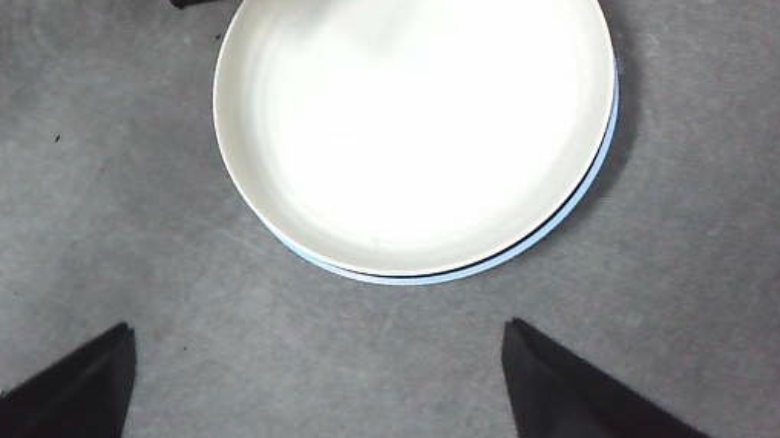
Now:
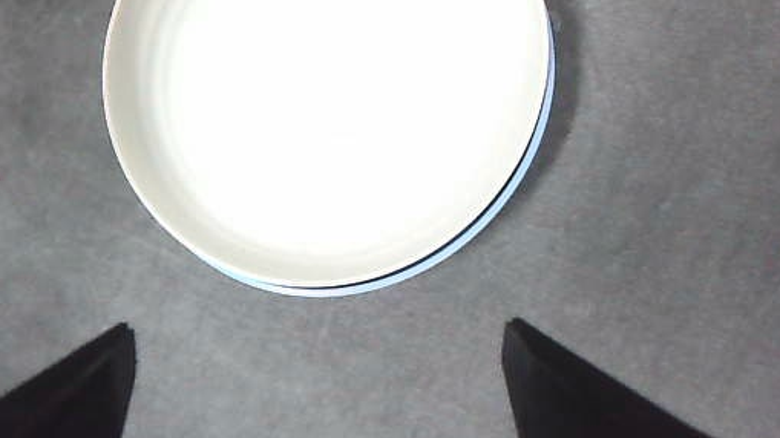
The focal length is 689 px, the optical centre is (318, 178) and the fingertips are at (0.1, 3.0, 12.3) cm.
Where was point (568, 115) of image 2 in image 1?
[626, 147]
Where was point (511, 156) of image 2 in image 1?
[573, 175]
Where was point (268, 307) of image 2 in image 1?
[339, 298]
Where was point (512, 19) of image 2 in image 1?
[581, 58]
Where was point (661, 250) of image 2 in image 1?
[707, 271]
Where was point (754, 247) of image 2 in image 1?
out of view
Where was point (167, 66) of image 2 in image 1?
[266, 81]
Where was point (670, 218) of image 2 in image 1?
[717, 243]
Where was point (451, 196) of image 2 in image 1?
[514, 208]
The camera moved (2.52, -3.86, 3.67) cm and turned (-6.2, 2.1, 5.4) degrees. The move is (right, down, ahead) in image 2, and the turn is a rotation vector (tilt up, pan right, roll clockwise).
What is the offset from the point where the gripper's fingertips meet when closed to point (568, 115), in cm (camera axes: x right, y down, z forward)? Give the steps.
In image 1: (626, 147)
Lens distortion: small
Corrected for the turn = (626, 147) rotated by (6.2, -2.1, -5.4) degrees = (592, 45)
Disparity in y = 45 - 115 = -70 px
Pixels from centre = 45 - 178 = -133 px
Depth = (focal length * move down - pixels from centre * move ahead) / disparity = (689 * (-3.86) - (-133) * 3.67) / (-70) = (-2659.54 - (-488.11)) / (-70) = -2171.43 / (-70) = 31.0 cm
Right of the camera = (x - centre x) * depth / focal length = (568 - 318) * 31.0 / 689 = 11.2 cm
Down from the camera = (y - centre y) * depth / focal length = (115 - 178) * 31.0 / 689 = -2.8 cm
From the fingertips = (right, down, depth) - fingertips = (11.2, -2.8, 31.0) - (0.1, 3.0, 12.3) = (11.1, -5.8, 18.7) cm
Would the fingertips close on that exact spot? no
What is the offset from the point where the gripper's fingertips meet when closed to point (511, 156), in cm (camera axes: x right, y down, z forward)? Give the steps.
In image 1: (573, 175)
Lens distortion: small
Corrected for the turn = (573, 175) rotated by (6.2, -2.1, -5.4) degrees = (542, 78)
Disparity in y = 78 - 156 = -78 px
Pixels from centre = 78 - 178 = -100 px
Depth = (focal length * move down - pixels from centre * move ahead) / disparity = (689 * (-3.86) - (-100) * 3.67) / (-78) = (-2659.54 - (-367)) / (-78) = -2292.54 / (-78) = 29.4 cm
Right of the camera = (x - centre x) * depth / focal length = (511 - 318) * 29.4 / 689 = 8.2 cm
Down from the camera = (y - centre y) * depth / focal length = (156 - 178) * 29.4 / 689 = -0.9 cm
From the fingertips = (right, down, depth) - fingertips = (8.2, -0.9, 29.4) - (0.1, 3.0, 12.3) = (8.1, -3.9, 17.1) cm
Would the fingertips close on that exact spot? no
